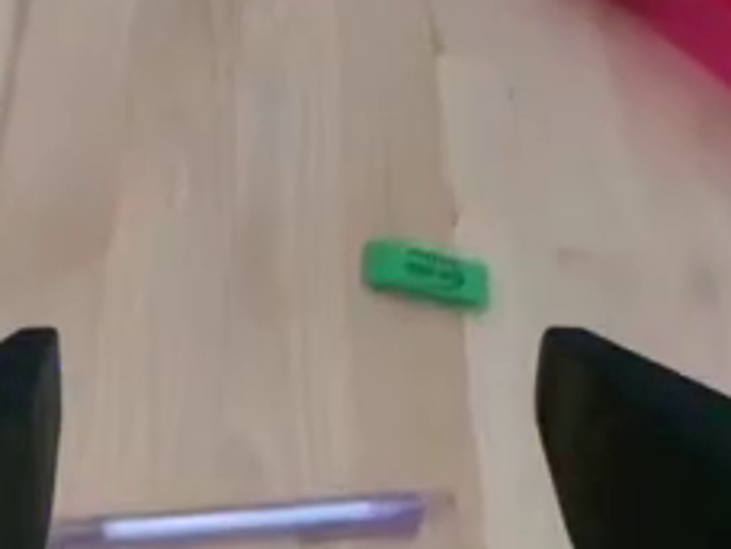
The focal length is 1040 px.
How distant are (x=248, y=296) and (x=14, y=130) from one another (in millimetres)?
114

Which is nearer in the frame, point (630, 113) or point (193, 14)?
point (193, 14)

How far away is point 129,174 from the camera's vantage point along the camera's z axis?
401mm

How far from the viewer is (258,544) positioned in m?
0.34

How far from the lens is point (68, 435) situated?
34.1 cm

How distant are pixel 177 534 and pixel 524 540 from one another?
12.3 cm

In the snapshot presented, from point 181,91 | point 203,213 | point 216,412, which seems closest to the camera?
point 216,412

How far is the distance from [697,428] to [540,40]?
1.505ft

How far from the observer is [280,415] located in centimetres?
37.2

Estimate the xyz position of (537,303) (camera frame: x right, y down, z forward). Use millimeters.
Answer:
(66, 11, 436)

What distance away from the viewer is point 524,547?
0.38m

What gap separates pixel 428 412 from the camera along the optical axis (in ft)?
1.29

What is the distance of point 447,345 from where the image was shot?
0.41 m

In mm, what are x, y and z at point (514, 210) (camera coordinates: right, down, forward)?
(61, -28, 459)

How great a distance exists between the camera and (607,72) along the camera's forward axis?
0.53 metres

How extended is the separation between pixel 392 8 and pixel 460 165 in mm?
93

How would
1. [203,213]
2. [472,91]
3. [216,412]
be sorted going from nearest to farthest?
[216,412] → [203,213] → [472,91]

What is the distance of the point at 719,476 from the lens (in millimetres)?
81

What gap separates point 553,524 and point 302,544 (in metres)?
0.09

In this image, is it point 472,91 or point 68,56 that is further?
point 472,91

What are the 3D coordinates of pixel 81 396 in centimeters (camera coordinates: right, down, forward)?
(-9.7, 4.2, 34.9)

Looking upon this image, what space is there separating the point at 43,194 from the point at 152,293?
58mm

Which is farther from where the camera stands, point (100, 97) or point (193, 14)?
point (193, 14)
